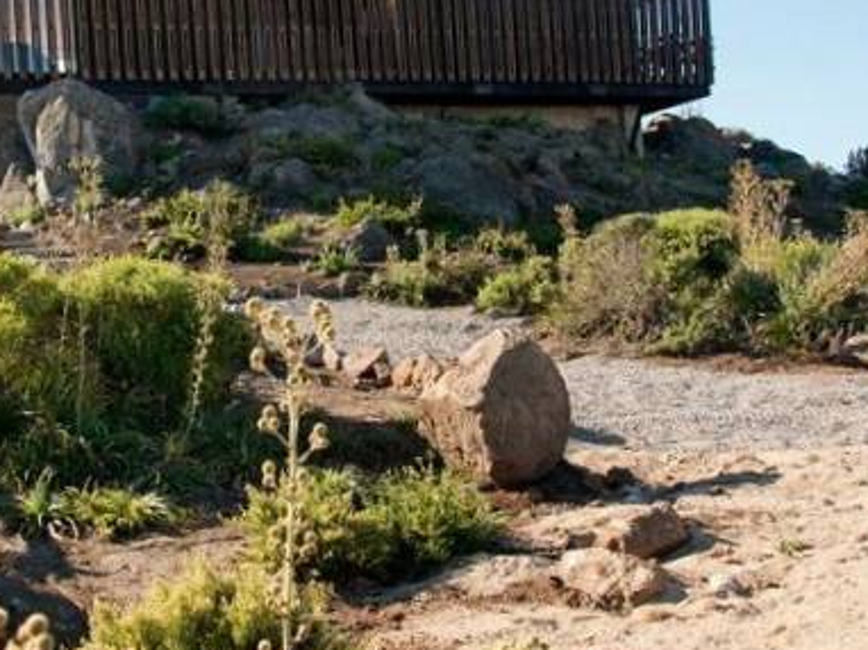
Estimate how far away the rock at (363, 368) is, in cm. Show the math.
Edge pixels: (342, 366), (391, 367)
Real size ≈ 33.6 cm
Apparent size = sqrt((391 - 342)^2 + (367 - 366)^2) = 49 px
Focal length ≈ 1510 px
Distance from the camera = focal length * real size / apparent size = 1510 * 33.6 / 49 = 1035.4 cm
